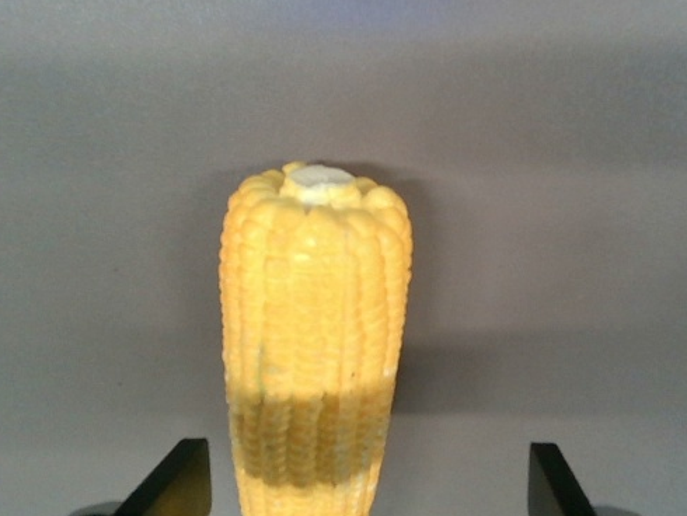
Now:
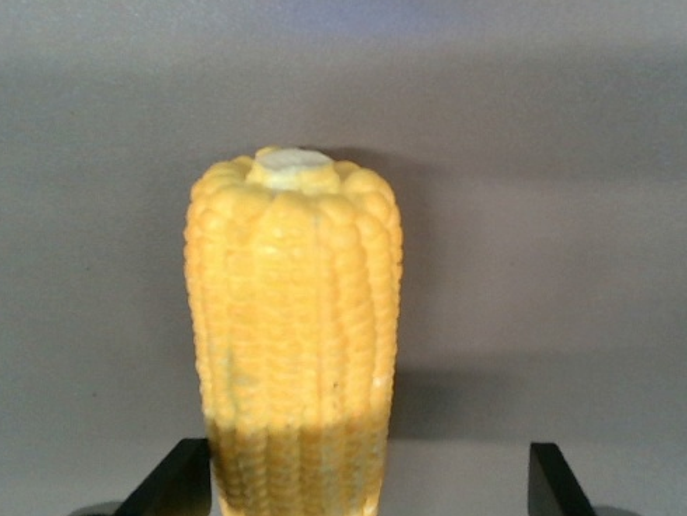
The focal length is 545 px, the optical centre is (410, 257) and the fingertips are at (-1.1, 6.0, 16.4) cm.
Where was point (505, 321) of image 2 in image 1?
[502, 304]
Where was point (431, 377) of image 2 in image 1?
[431, 356]
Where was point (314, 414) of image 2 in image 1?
[333, 399]
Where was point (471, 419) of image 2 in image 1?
[469, 395]
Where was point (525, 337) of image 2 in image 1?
[520, 318]
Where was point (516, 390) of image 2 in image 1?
[511, 368]
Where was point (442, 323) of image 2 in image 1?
[444, 304]
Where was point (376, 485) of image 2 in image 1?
[378, 464]
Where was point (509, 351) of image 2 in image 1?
[505, 331]
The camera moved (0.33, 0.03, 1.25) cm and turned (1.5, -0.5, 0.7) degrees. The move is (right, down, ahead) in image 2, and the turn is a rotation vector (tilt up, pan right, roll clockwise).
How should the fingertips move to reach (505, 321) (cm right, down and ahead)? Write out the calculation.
In image 1: (502, 304)
Lens distortion: small
Without the rotation = (502, 304) rotated by (-1.5, 0.5, -0.7) degrees = (508, 317)
Parallax in y = 317 - 321 = -4 px, too small to triangulate
Estimated depth ≈ 16.3 cm
Right of the camera = (x - centre x) · depth / focal length = (505 - 410) · 16.3 / 545 = 2.8 cm
Down from the camera = (y - centre y) · depth / focal length = (321 - 257) · 16.3 / 545 = 1.9 cm
Offset = (right, down, depth) - fingertips = (2.8, 1.9, 16.3) - (-1.1, 6.0, 16.4) = (3.9, -4.1, -0.1) cm
Would the fingertips close on that exact spot? no
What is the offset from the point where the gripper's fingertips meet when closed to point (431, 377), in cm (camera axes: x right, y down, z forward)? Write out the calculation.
In image 1: (431, 356)
Lens distortion: small
Without the rotation = (431, 356) rotated by (-1.5, 0.5, -0.7) degrees = (437, 371)
Parallax in x = 437 - 431 = 6 px, too small to triangulate
Estimated depth ≈ 17.2 cm
Right of the camera = (x - centre x) · depth / focal length = (431 - 410) · 17.2 / 545 = 0.7 cm
Down from the camera = (y - centre y) · depth / focal length = (377 - 257) · 17.2 / 545 = 3.8 cm
Offset = (right, down, depth) - fingertips = (0.7, 3.8, 17.2) - (-1.1, 6.0, 16.4) = (1.8, -2.2, 0.8) cm
Would the fingertips close on that exact spot? no
